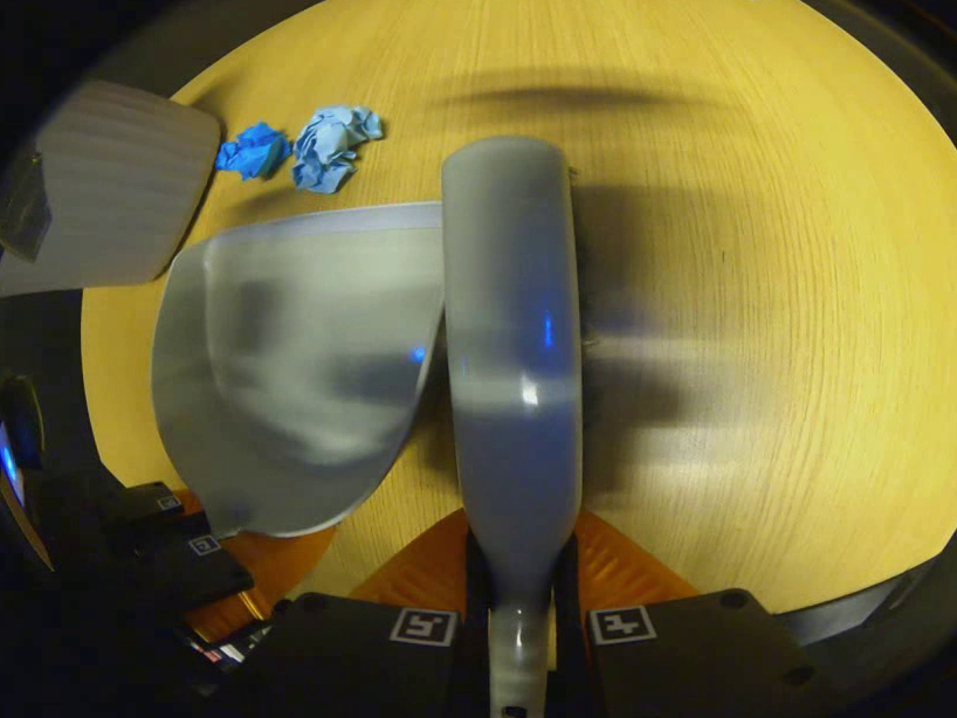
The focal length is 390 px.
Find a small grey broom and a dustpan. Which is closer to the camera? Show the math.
Small grey broom: at (510, 357), depth ≈ 9.0 cm
Dustpan: at (288, 370), depth ≈ 19.0 cm
Comparison: 9.0 < 19.0
Answer: small grey broom
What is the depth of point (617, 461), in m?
0.156
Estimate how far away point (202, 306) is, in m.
0.194
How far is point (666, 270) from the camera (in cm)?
13.2
